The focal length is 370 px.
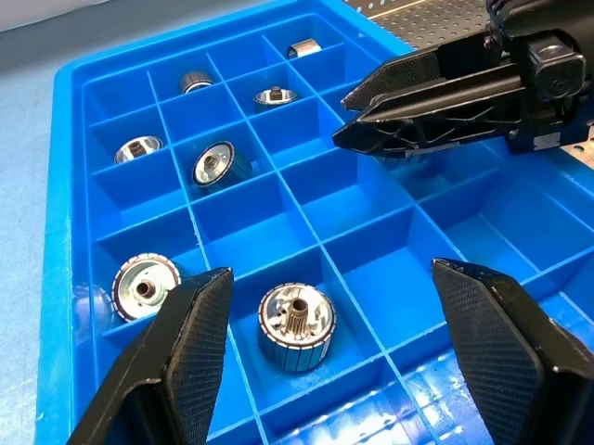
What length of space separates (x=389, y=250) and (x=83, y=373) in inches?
6.14

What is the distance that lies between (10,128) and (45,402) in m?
0.275

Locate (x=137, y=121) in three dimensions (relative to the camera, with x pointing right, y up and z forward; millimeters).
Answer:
(-110, 71, 251)

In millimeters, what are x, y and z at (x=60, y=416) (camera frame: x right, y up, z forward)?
(-77, -62, 117)

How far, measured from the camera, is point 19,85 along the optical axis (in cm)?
35.2

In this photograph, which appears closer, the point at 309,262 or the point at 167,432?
the point at 167,432

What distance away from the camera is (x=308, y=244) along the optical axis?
20.0cm

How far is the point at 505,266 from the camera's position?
0.644 feet

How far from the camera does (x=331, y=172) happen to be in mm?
227

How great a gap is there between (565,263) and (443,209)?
2.42 inches

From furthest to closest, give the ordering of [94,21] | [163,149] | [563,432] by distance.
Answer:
[94,21]
[163,149]
[563,432]

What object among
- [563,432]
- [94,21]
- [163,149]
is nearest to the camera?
[563,432]

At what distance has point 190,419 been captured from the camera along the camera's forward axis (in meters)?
0.069

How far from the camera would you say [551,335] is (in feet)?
0.213

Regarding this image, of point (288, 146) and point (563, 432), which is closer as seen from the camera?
point (563, 432)

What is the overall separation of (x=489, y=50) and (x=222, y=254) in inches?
6.80

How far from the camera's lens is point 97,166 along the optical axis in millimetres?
233

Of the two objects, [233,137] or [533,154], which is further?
[233,137]

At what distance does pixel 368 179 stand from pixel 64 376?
0.178 m

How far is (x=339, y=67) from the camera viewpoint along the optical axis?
0.936 ft

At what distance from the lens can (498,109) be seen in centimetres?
14.7

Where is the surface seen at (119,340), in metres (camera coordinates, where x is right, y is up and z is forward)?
(-0.078, -0.051, 0.159)

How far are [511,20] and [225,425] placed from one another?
202 millimetres
